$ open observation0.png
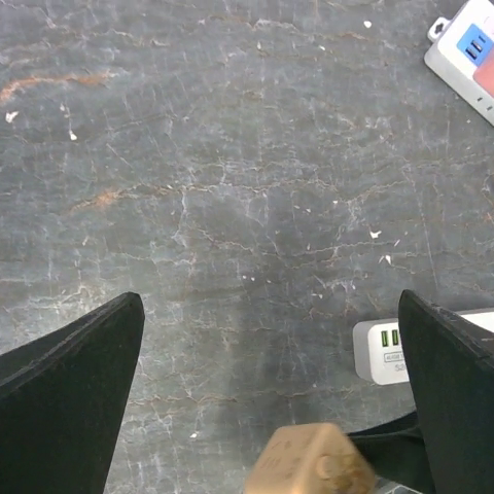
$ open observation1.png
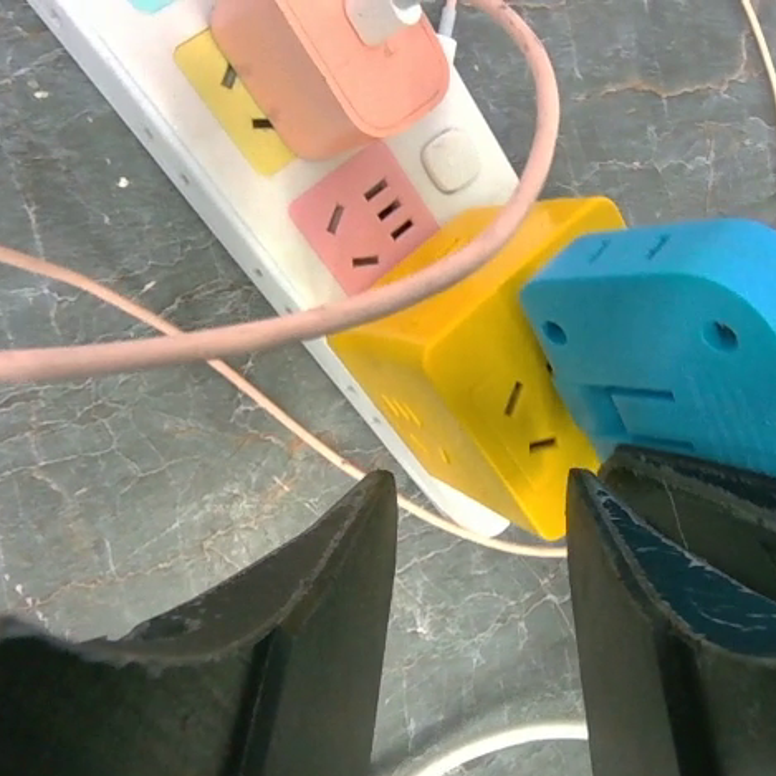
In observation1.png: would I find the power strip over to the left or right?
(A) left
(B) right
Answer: (A) left
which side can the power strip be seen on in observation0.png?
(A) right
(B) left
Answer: (A) right
